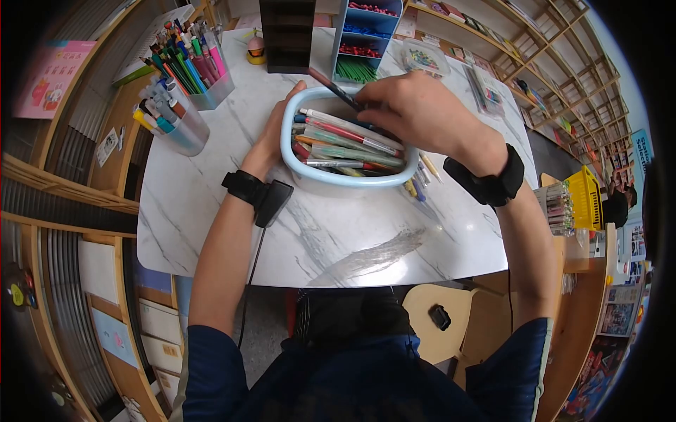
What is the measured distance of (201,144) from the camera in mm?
311

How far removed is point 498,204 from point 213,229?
13.37 inches

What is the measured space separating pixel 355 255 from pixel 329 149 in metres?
0.173

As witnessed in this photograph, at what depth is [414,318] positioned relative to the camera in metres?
0.615

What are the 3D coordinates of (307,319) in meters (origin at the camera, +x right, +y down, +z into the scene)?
(-0.052, 0.235, 0.439)

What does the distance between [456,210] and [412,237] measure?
11.2 centimetres

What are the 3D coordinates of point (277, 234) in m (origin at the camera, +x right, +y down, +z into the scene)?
(-0.081, 0.033, 0.325)

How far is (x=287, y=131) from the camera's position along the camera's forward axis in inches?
8.81

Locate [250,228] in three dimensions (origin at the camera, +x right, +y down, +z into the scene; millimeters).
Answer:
(-114, 21, 293)

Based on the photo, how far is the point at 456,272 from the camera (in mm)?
354

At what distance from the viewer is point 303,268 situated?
323mm

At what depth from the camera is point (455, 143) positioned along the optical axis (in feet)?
0.518

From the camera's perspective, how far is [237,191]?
268 mm

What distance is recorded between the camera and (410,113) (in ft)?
0.545

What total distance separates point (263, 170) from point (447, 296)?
713 mm

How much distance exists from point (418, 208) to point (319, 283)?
8.23 inches

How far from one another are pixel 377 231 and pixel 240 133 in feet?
0.941

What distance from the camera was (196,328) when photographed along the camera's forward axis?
22.0cm
